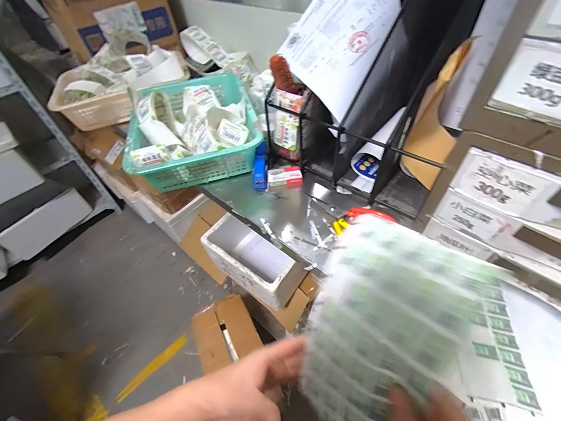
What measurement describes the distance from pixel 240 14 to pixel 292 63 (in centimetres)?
67.0

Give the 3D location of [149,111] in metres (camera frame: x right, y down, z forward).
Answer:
(-0.288, -0.218, 0.577)

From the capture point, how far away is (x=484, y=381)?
0.964 feet

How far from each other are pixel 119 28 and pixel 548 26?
3.568 ft

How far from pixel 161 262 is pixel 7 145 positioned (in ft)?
3.17

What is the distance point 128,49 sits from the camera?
84.6 cm

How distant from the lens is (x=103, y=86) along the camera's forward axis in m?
0.83

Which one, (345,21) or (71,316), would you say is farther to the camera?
(71,316)

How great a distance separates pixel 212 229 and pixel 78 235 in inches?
59.60

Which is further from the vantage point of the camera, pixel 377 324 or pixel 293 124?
pixel 293 124

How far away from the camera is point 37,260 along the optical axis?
172.4cm

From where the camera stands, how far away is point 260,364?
270mm

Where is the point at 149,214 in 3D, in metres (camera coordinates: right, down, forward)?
(-0.859, 0.025, 1.717)

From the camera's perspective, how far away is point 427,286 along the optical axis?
17.9cm

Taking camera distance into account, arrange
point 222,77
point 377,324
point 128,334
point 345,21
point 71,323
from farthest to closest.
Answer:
point 71,323, point 128,334, point 222,77, point 345,21, point 377,324

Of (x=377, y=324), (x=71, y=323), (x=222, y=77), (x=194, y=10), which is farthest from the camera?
(x=71, y=323)

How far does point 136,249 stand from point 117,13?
137.5 cm

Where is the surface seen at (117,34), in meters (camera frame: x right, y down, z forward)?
(-0.532, -0.573, 0.857)

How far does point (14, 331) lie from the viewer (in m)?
1.52

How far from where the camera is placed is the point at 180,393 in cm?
27.6

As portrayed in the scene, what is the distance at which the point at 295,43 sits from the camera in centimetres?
47.3

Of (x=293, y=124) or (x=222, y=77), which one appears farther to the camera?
(x=222, y=77)

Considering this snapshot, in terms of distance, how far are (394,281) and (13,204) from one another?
2.04m
